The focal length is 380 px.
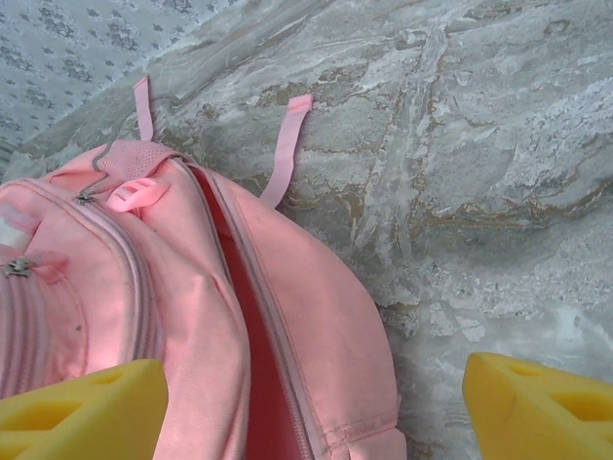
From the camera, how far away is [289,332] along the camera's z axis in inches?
7.16

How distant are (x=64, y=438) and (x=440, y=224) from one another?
223 millimetres

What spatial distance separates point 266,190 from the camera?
1.098ft

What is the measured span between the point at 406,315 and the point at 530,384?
0.16m

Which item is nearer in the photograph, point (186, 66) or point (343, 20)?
point (343, 20)

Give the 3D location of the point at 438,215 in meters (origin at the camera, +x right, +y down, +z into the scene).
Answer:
(0.085, -0.009, 0.245)

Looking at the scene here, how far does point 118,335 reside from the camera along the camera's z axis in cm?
18.5

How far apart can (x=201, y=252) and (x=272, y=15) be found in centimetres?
35.0

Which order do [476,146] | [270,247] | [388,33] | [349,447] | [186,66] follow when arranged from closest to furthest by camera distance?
1. [349,447]
2. [270,247]
3. [476,146]
4. [388,33]
5. [186,66]

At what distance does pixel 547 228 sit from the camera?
20.8 cm

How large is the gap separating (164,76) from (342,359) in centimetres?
48.6

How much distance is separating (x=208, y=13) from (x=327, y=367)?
1.661ft

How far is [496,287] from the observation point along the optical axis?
8.34 inches

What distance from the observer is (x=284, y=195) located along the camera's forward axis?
1.062 feet

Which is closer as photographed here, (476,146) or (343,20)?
(476,146)

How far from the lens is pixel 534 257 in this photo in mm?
207

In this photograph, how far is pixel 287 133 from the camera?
0.35 meters

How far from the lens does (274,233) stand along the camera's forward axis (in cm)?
20.5

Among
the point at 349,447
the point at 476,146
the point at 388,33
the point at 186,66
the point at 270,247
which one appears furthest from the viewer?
the point at 186,66

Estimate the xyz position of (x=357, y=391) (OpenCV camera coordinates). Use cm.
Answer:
(2.4, 7.5, 17.6)

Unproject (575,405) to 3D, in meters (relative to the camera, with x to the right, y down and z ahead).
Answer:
(0.051, 0.033, 0.070)

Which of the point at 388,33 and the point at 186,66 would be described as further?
the point at 186,66

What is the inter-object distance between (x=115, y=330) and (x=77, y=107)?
2.133ft
